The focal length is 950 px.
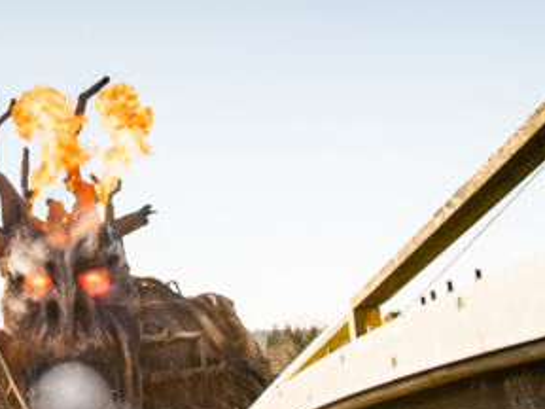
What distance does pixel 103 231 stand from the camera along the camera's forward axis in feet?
83.6

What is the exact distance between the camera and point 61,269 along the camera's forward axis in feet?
80.4

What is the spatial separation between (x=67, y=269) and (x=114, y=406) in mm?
3663

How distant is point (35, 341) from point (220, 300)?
6.52m

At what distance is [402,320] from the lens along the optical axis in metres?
2.53

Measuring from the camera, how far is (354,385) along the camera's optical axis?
2.91m

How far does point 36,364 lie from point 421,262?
21872mm

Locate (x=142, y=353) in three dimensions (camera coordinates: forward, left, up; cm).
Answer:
(2552, 357, -399)

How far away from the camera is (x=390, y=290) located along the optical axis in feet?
11.9

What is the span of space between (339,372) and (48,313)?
22160 mm

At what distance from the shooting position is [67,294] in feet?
79.1

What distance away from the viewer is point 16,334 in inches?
949

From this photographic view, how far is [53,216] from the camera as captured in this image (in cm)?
2642

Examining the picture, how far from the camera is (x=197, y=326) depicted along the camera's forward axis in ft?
89.7

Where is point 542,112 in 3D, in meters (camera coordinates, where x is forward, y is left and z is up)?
(2.79, -0.69, 0.25)

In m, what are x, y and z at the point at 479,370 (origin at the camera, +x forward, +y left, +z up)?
(2.24, -0.42, -0.36)
